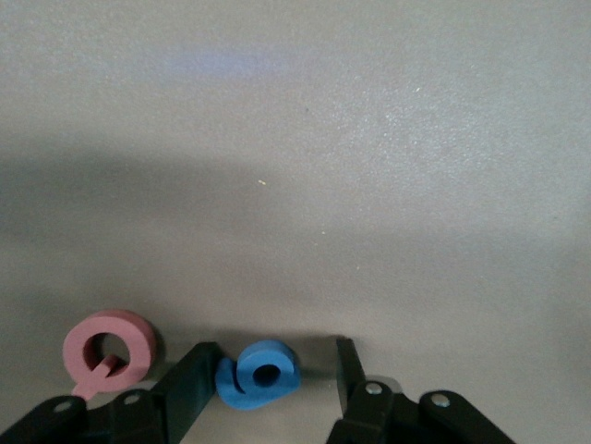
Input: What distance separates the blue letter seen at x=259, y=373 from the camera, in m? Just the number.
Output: 0.148
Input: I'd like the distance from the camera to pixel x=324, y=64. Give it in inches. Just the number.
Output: 5.3
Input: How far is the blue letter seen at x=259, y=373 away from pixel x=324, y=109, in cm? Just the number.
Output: 11.0
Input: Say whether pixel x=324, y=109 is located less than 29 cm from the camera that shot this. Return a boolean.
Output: true
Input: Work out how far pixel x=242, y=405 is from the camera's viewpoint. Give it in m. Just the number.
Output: 0.143
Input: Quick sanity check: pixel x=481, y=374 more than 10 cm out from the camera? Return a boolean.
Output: true
